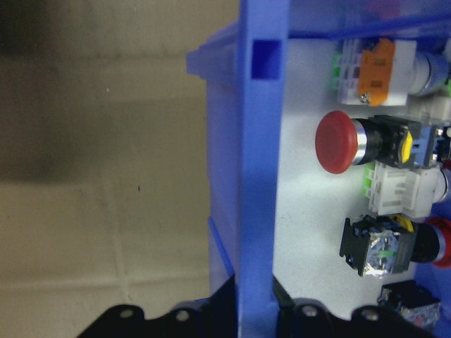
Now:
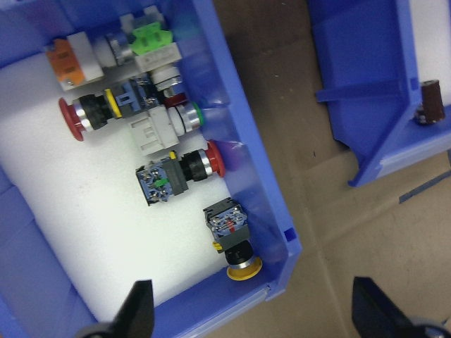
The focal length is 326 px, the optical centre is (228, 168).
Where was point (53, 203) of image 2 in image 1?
out of view
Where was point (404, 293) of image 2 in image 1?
out of view
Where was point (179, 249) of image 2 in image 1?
out of view
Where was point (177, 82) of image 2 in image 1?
out of view
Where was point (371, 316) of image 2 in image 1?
on the gripper
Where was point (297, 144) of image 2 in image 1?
[119, 180]
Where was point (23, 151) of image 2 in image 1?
out of view
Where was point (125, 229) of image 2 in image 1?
out of view
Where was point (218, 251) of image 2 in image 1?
out of view
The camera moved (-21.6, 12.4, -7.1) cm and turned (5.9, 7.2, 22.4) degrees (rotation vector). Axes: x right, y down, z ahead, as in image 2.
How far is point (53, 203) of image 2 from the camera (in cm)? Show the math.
Match in image 1: out of view, so can't triangulate
Depth ≈ 30.0 cm
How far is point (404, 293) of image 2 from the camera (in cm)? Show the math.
Match in image 1: out of view, so can't triangulate
Depth ≈ 47.1 cm
